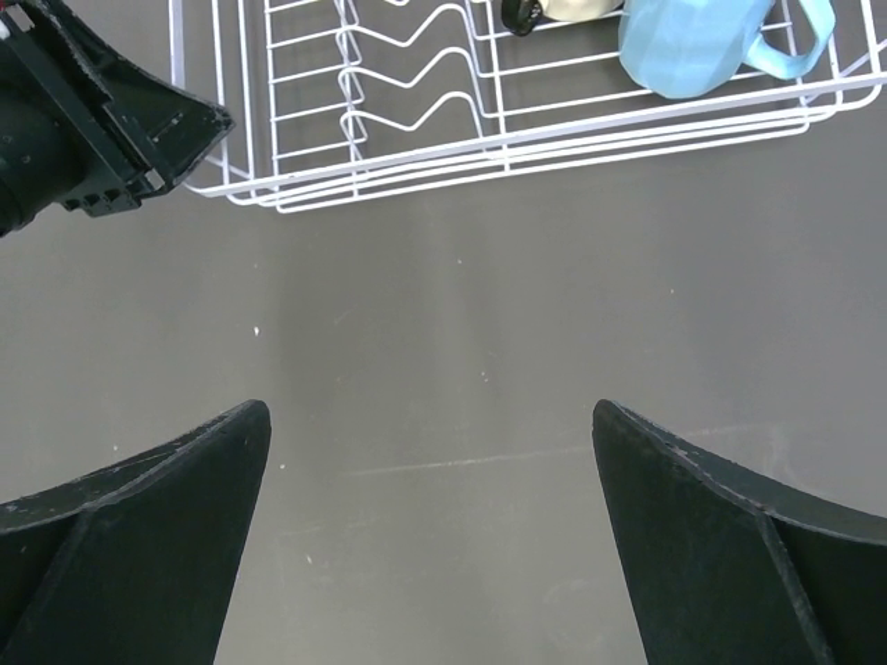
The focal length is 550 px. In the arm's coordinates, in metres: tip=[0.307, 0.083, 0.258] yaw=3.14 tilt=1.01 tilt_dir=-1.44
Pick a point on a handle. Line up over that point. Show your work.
Handle: at (812, 53)
Spot straight below the gripper: (502, 408)
Error right in the picture ~ 0.186 m
Error up in the picture ~ 0.203 m
Picture right, in the arm's axes = (cos(yaw), sin(yaw)) = (cos(3.14), sin(3.14)) = (-1.000, 0.002)
Picture up, in the arm's axes = (-sin(yaw), cos(yaw)) = (-0.002, -1.000)
Move = error right * picture right + error up * picture up = 0.186 * (-1.000, 0.002) + 0.203 * (-0.002, -1.000) = (-0.186, -0.203) m
New position = tip + move = (0.307, 0.083) + (-0.186, -0.203) = (0.121, -0.120) m
Length of the move = sqrt((-0.186)**2 + (-0.203)**2) = 0.275 m
Lined up already (within 0.02 m)? 0.275 >= 0.02, so no
